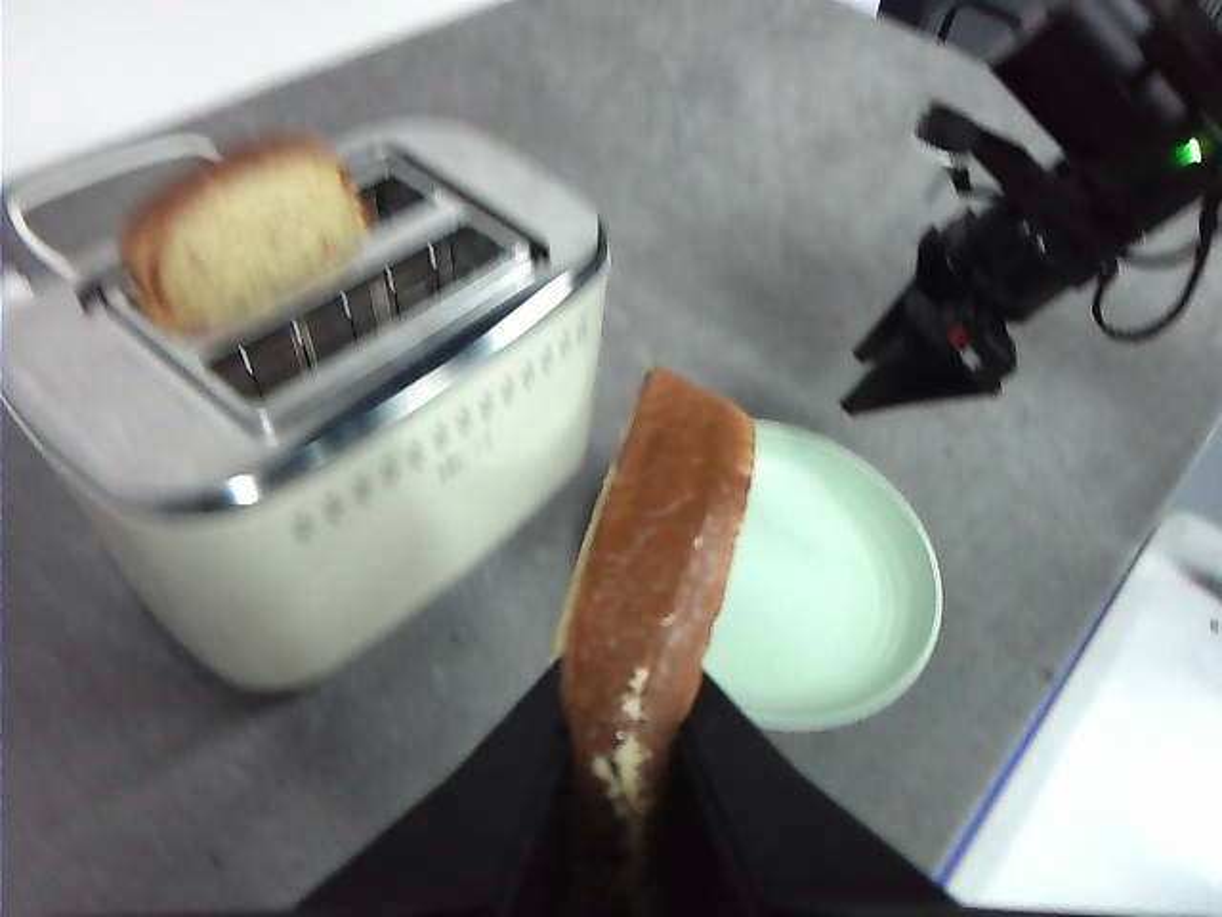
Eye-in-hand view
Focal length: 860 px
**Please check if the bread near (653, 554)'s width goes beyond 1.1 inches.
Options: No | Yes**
No

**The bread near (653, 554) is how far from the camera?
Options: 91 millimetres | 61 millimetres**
91 millimetres

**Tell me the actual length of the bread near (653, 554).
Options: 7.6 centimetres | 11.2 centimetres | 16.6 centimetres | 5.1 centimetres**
5.1 centimetres

